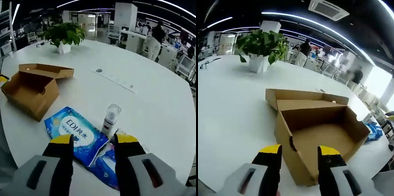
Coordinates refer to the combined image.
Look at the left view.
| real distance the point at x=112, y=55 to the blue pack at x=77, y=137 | 28 in. |
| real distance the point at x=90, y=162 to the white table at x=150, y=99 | 15 in. |
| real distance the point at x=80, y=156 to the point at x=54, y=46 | 46 in. |
